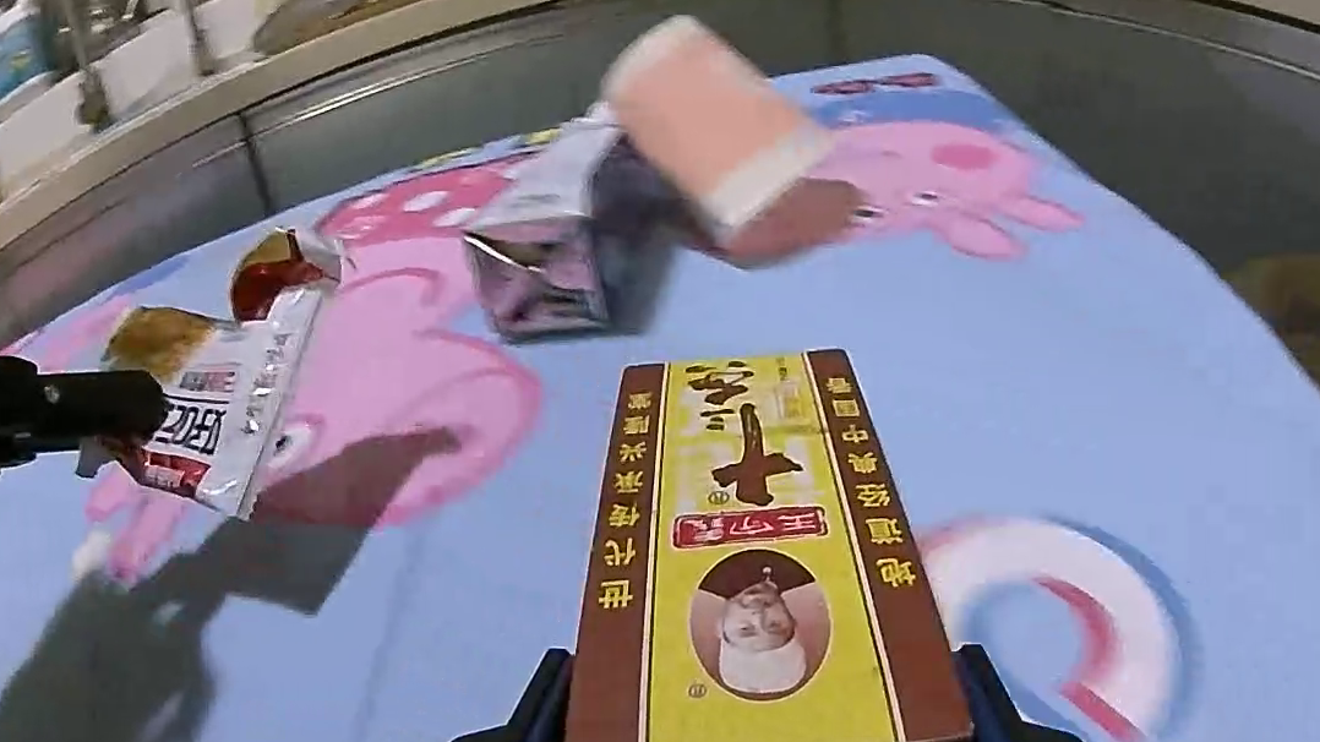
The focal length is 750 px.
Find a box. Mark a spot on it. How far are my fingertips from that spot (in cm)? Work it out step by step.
Where the fingertips would meet: at (767, 688), depth ≈ 12.9 cm
Box: at (765, 674), depth ≈ 11.0 cm
Forward = object depth − fingertip depth = 11.0 − 12.9 = -1.9 cm
Right of the fingertips ≈ 0.0 cm
Down from the fingertips ≈ -0.8 cm
Distance = √(forward² + right² + down²) = √((-1.9)² + 0.0² + (-0.8)²) = 2.1 cm
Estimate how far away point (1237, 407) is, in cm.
19.0
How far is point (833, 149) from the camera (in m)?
0.366
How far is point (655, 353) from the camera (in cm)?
24.5
